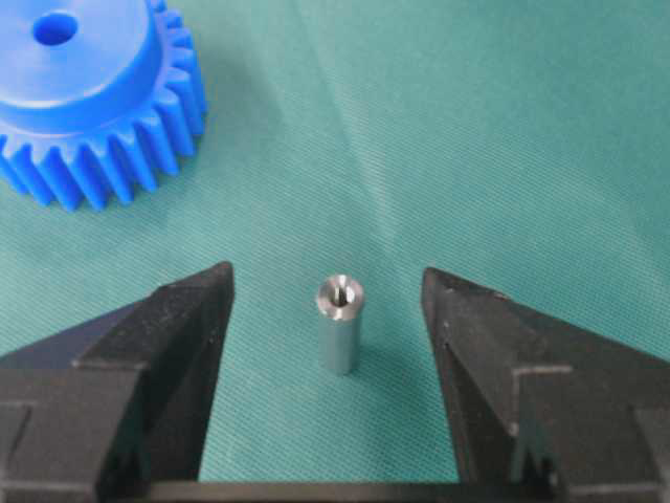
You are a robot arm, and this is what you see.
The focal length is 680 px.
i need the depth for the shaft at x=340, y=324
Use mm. 168 mm
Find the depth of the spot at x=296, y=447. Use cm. 20 cm
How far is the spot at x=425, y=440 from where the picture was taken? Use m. 0.20 m
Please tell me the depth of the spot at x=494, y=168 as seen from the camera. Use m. 0.24 m
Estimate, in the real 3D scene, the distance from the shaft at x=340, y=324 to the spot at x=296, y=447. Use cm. 5 cm
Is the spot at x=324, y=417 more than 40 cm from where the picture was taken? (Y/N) N
